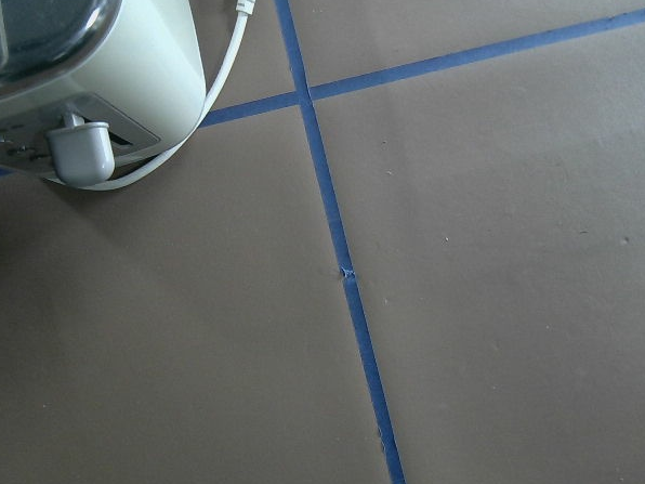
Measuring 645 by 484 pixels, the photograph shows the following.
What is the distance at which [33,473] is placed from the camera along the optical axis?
36.0cm

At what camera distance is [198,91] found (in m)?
0.325

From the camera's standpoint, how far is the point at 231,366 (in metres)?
0.364

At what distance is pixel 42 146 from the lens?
10.11 inches

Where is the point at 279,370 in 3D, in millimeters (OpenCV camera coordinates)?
(-31, 94, 364)

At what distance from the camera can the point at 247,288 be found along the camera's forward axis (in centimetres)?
36.5

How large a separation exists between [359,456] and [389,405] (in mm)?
43

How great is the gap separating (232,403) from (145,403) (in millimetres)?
62

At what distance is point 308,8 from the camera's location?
36.8 centimetres

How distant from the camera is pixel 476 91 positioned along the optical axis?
370 millimetres

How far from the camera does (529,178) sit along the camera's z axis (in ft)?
1.213

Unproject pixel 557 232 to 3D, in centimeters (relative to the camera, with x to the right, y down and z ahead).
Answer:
(17.3, -0.7, 37.0)

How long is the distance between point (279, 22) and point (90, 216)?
196 mm

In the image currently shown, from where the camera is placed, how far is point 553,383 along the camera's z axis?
368 mm

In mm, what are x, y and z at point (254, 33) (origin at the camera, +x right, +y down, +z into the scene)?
(-49, -152, 367)

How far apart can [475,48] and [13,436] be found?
0.439 meters

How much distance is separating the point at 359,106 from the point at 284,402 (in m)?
0.222

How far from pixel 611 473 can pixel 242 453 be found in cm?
27.2
